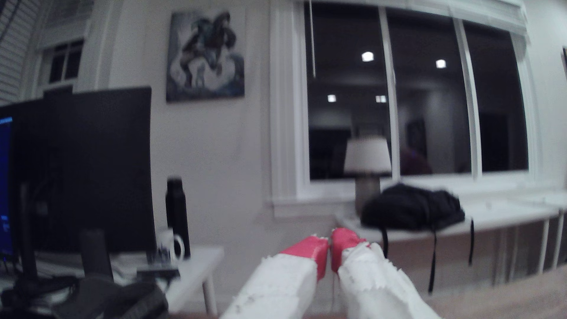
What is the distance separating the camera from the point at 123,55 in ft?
6.417

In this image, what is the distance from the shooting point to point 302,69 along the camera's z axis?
204.1cm

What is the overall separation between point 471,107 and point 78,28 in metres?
2.754

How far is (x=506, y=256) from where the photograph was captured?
6.635 ft

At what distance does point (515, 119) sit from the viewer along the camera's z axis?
215.0 centimetres

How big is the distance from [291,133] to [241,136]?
279mm

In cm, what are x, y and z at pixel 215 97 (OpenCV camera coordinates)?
(-47.0, -39.9, 200.6)

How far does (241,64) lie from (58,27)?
4.943 feet

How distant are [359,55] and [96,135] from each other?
5.408 feet

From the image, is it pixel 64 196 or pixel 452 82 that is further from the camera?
pixel 452 82

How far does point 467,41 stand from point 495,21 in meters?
0.306

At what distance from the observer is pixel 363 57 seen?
2.090 m

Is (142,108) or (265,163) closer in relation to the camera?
(142,108)

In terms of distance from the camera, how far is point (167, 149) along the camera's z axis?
1986 mm

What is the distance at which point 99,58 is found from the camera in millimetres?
1866

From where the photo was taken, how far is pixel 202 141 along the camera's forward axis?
2002 mm

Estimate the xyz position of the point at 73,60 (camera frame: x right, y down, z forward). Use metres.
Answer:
(-1.533, -0.729, 1.910)

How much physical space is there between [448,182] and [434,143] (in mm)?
265

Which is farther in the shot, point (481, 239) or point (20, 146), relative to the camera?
point (481, 239)

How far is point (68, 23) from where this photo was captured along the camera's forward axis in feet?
6.200

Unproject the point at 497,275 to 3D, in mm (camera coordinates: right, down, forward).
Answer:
(1365, 742, 2029)
